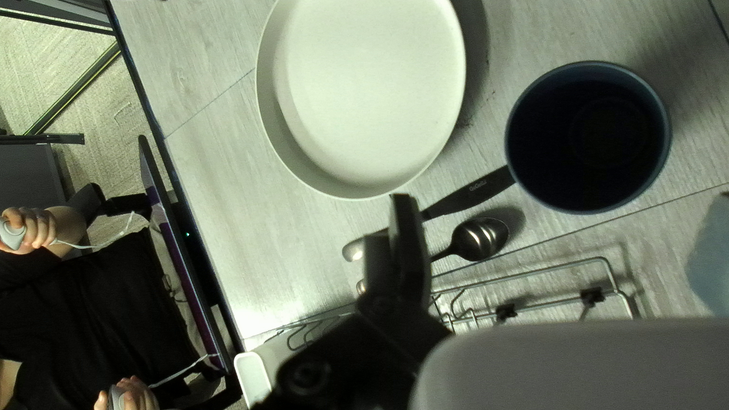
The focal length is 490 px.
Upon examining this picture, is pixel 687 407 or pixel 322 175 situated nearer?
pixel 687 407

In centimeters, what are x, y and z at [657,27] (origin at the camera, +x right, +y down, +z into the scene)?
(22.4, -13.6, 38.6)

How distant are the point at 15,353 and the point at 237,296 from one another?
2.302 ft

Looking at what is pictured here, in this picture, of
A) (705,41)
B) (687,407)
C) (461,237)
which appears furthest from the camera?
(461,237)

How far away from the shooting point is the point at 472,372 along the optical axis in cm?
7.6

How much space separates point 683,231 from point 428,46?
0.270 metres

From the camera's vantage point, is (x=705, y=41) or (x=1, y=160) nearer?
(x=705, y=41)

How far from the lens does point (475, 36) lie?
457mm

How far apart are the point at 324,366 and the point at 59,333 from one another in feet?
3.919

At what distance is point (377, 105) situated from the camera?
0.516m

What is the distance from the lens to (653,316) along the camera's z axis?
1.372 ft

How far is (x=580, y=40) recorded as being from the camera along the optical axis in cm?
41.3

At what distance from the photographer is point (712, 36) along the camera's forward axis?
1.217ft

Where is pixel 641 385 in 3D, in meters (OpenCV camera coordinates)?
(0.041, 0.027, 0.073)

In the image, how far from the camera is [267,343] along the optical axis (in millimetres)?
547

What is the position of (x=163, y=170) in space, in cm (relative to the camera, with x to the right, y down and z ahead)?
(-30.3, -5.1, 73.8)

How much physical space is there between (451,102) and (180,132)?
39.8cm

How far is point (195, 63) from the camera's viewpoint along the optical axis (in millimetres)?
645

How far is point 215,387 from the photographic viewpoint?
4.257 ft

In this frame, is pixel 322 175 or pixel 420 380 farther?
pixel 322 175

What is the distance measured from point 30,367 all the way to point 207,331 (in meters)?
0.601

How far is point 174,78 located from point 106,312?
675 millimetres

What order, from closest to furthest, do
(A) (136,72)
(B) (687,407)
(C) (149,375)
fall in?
1. (B) (687,407)
2. (A) (136,72)
3. (C) (149,375)
